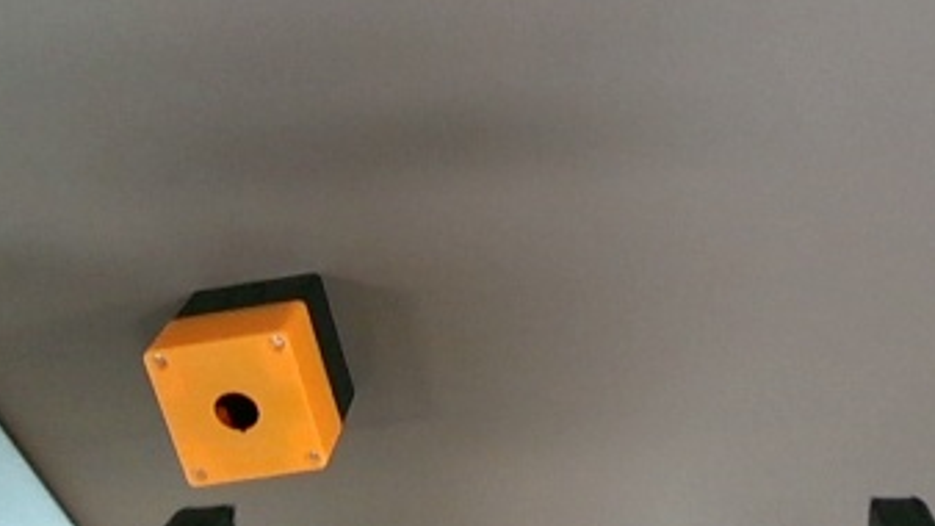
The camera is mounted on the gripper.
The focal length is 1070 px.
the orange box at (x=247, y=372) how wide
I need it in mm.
Maybe 90 mm.
